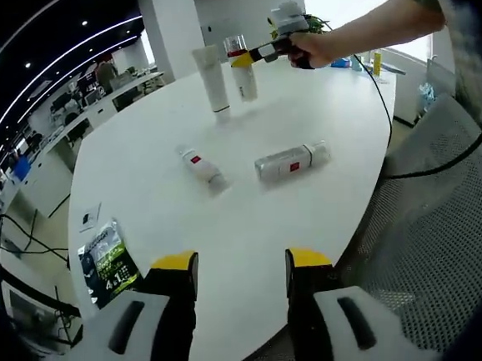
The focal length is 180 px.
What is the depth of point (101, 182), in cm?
34.4
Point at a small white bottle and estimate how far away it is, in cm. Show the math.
Position in the image: (294, 160)
Edges: (288, 149), (296, 172)
Size in the image = sqrt((296 - 288)^2 + (172 - 149)^2) = 24 px
Actual size: about 3.5 cm
Distance from the camera = focal length * actual size / size in the image = 180 * 3.5 / 24 = 26.2 cm
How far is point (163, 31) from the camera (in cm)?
172.9
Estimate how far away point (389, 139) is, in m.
0.268
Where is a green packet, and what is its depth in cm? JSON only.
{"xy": [111, 273], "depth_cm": 17.5}
